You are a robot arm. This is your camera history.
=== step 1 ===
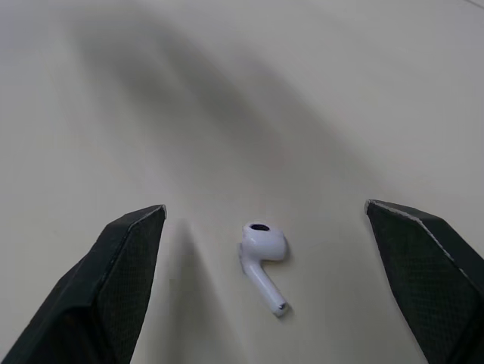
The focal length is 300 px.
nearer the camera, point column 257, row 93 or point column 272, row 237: point column 272, row 237
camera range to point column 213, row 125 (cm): 14.7
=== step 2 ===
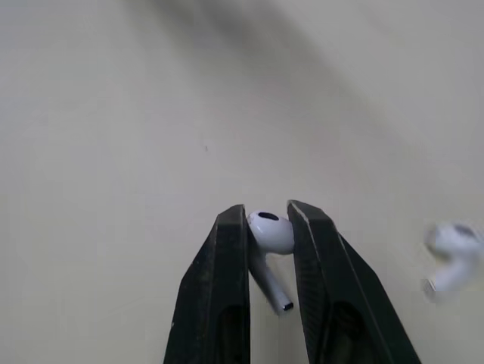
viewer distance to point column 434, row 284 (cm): 10.6
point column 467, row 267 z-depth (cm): 10.9
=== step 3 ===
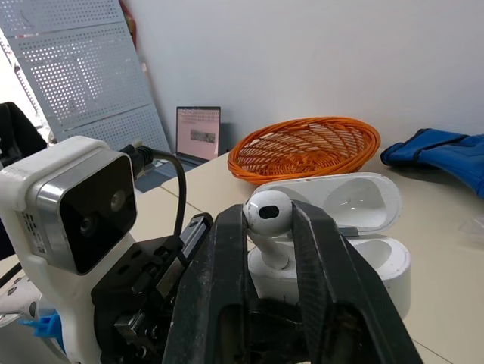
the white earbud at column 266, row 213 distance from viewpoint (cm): 9.6
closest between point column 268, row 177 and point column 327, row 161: point column 268, row 177
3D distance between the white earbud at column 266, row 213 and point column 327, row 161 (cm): 53.5
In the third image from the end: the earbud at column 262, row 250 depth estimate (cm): 10.1
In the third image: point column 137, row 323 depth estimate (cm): 12.1
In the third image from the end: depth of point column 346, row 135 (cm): 13.6
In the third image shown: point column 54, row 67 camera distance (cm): 120.3
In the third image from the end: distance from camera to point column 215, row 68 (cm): 17.6
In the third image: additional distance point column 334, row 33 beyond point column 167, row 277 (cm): 48.0
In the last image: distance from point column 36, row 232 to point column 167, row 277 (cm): 5.6
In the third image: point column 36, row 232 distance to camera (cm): 11.1
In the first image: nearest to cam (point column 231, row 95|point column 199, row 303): point column 199, row 303
